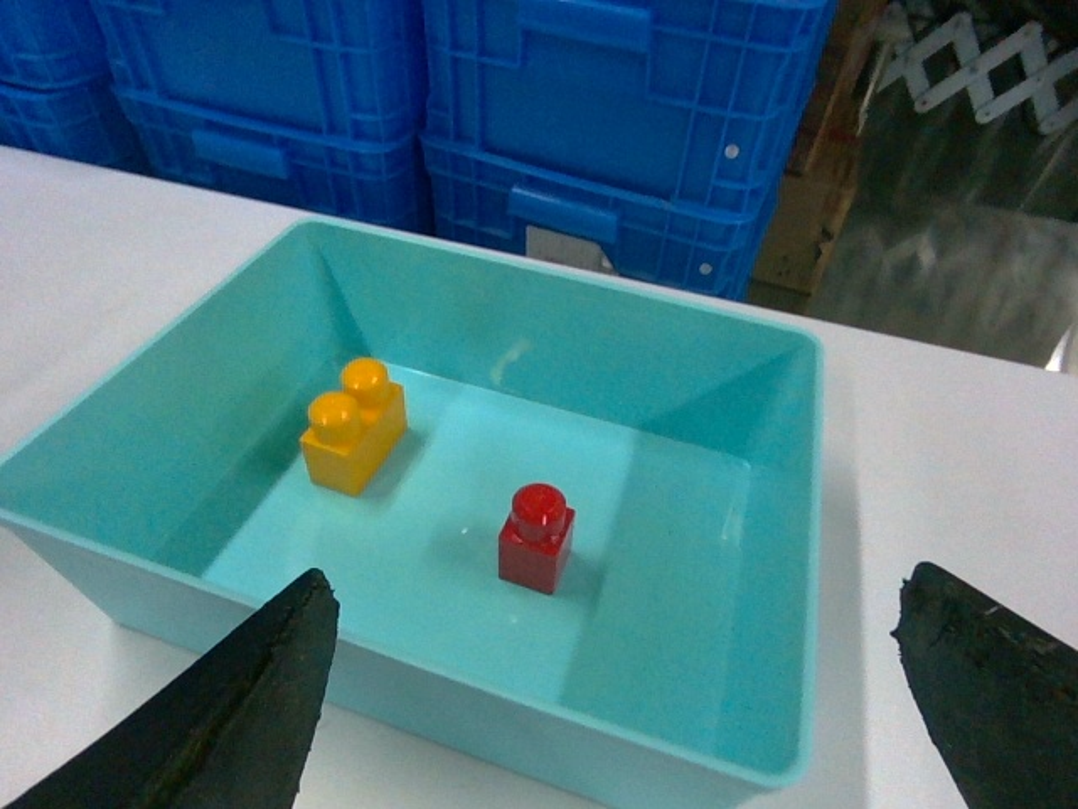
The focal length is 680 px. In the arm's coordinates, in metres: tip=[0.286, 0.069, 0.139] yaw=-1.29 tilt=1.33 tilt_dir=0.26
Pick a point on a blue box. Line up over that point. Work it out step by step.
Blue box: pixel (457, 698)
Where the gripper would land: below the picture
Offset right in the picture ≈ -0.031 m
Offset up in the picture ≈ 0.042 m
Picture right, in the arm's axes = (cos(yaw), sin(yaw)) = (cos(-1.29), sin(-1.29)) = (0.277, -0.961)
Picture up, in the arm's axes = (-sin(yaw), cos(yaw)) = (0.961, 0.277)
Move = offset right * picture right + offset up * picture up = -0.031 * (0.277, -0.961) + 0.042 * (0.961, 0.277) = (0.032, 0.041) m
New position = tip + move = (0.286, 0.069) + (0.032, 0.041) = (0.318, 0.110) m
Length of the move = sqrt(0.032^2 + 0.041^2) = 0.052 m
Lined up to begin with (within 0.02 m)? 0.052 >= 0.02, so no
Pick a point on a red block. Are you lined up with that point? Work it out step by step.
Red block: pixel (536, 540)
Where the gripper would land: below the picture
Offset right in the picture ≈ -0.004 m
Offset up in the picture ≈ 0.138 m
Picture right, in the arm's axes = (cos(yaw), sin(yaw)) = (cos(-1.29), sin(-1.29)) = (0.277, -0.961)
Picture up, in the arm's axes = (-sin(yaw), cos(yaw)) = (0.961, 0.277)
Move = offset right * picture right + offset up * picture up = -0.004 * (0.277, -0.961) + 0.138 * (0.961, 0.277) = (0.132, 0.042) m
New position = tip + move = (0.286, 0.069) + (0.132, 0.042) = (0.418, 0.111) m
Length of the move = sqrt(0.132^2 + 0.042^2) = 0.139 m
Lined up (within 0.02 m)? 0.139 >= 0.02, so no
